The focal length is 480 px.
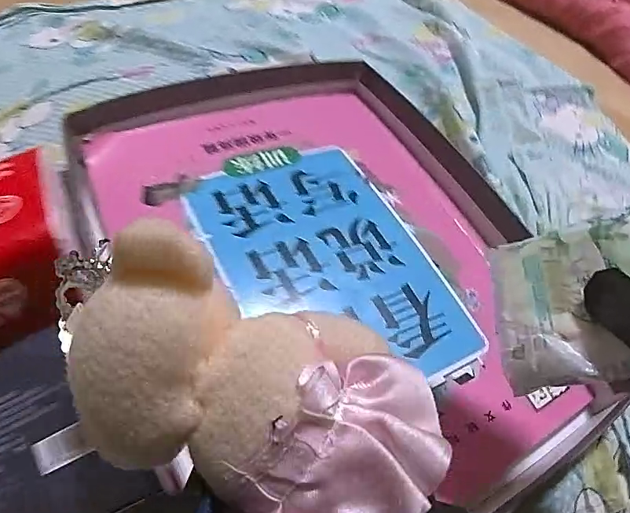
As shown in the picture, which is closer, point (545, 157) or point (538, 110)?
point (545, 157)

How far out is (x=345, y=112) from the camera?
35.3 cm

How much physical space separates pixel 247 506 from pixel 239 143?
0.261 metres

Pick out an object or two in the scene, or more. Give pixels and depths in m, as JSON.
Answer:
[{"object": "shallow dark-rimmed box", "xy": [437, 156], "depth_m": 0.319}, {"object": "dark blue box", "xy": [31, 443], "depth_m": 0.129}, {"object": "pink satin dress", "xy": [351, 477], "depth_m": 0.084}]

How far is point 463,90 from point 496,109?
39 millimetres

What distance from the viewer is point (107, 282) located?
9.2 cm

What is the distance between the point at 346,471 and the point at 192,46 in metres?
0.411

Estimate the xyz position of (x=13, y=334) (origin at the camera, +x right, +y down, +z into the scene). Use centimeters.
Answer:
(-11.5, 2.5, 15.6)

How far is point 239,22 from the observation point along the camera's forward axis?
44.5cm

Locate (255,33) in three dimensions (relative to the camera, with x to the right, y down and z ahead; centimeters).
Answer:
(-5.6, -21.9, 43.2)

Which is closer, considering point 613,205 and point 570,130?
point 613,205

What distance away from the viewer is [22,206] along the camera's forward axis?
0.155m

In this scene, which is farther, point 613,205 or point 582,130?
point 582,130

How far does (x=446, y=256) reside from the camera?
283 mm

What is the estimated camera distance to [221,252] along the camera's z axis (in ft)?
0.835

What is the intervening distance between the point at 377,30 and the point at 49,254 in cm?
42.2

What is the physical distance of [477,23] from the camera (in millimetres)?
513

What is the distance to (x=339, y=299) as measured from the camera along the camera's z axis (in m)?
0.249
